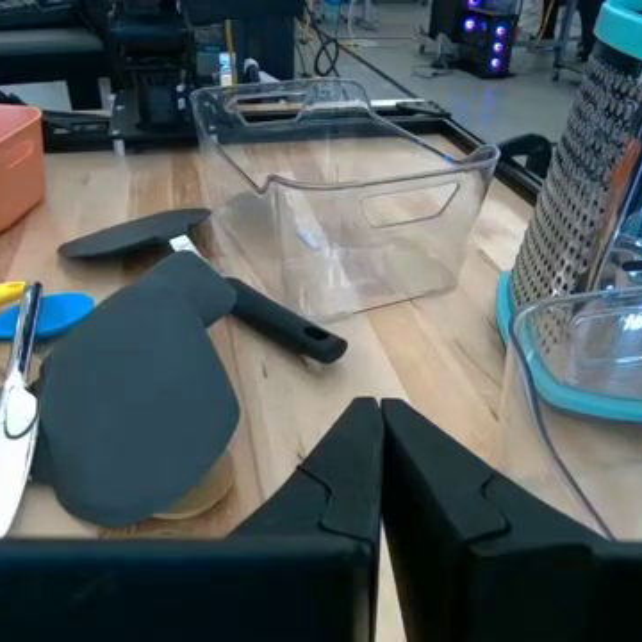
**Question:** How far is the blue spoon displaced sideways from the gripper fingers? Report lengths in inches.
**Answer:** left: 7.4

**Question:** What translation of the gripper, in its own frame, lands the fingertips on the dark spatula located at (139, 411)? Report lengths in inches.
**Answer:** left: 4.0, down: 3.2, forward: 5.9

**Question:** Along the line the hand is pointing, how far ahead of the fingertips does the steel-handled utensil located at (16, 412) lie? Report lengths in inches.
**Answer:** 6.5

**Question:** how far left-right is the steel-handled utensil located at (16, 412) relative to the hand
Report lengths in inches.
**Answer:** left: 6.7

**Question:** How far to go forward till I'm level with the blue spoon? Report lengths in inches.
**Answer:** 10.7

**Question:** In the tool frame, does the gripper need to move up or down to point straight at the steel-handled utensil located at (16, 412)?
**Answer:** down

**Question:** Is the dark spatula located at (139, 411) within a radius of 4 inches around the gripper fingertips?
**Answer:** no

